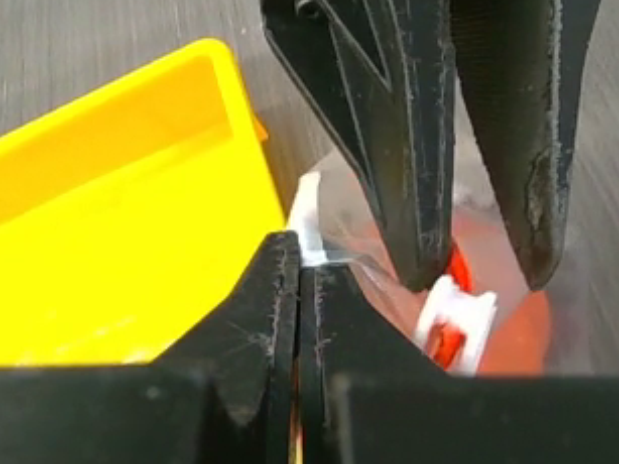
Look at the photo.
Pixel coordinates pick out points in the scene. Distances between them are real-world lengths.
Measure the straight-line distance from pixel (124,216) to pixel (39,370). My estimate is 48.6 cm.
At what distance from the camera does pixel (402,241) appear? It's about 14.9 cm away.
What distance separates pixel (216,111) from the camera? Depth: 50.4 cm.
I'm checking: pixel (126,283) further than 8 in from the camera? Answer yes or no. yes
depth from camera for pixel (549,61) About 13.9 cm from the camera.
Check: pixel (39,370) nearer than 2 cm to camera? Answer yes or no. no
